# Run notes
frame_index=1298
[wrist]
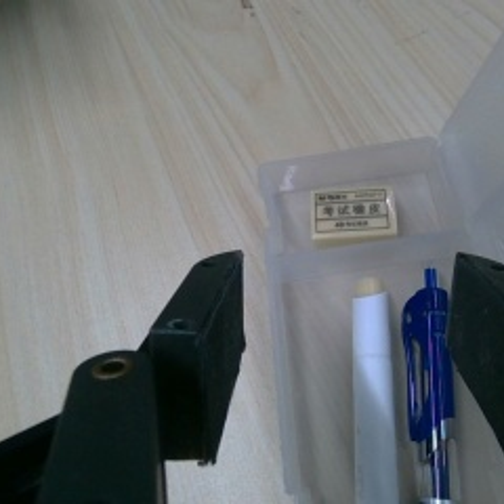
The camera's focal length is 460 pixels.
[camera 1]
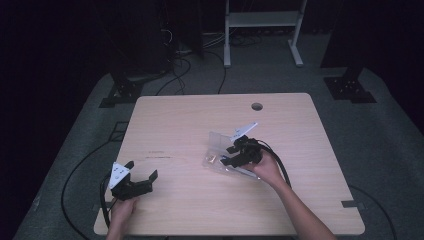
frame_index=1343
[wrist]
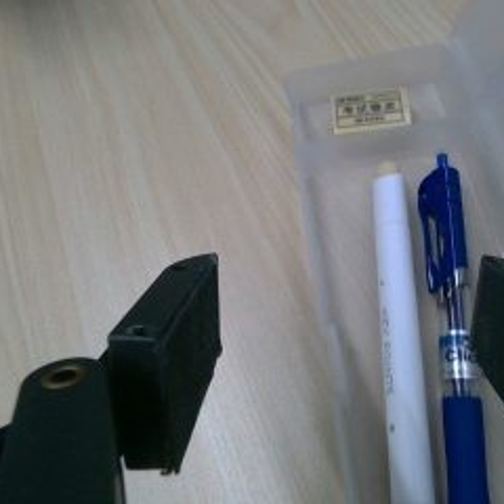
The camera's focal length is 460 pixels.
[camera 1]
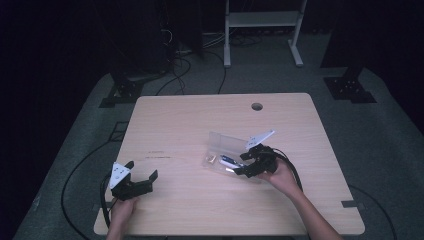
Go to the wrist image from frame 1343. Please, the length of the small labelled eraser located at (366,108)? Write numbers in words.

Thirty-one millimetres

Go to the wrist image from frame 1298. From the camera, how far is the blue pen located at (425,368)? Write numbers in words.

One hundred forty-eight millimetres

